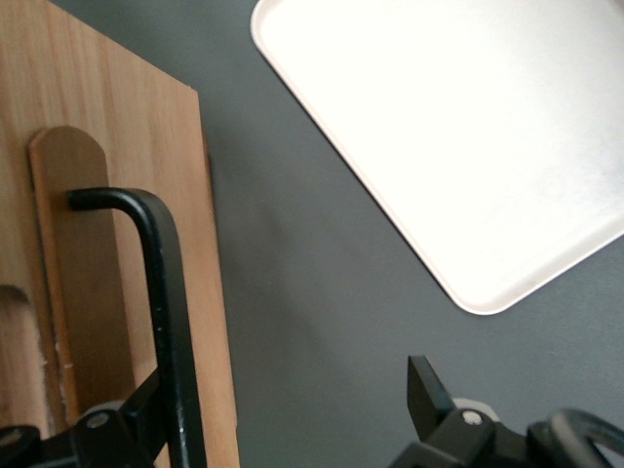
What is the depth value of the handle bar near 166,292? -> 11.7 centimeters
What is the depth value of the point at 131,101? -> 18.4 centimeters
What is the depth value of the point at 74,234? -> 13.0 centimeters
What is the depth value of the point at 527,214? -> 35.3 centimeters
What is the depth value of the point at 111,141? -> 16.5 centimeters
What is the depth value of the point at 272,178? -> 39.5 centimeters
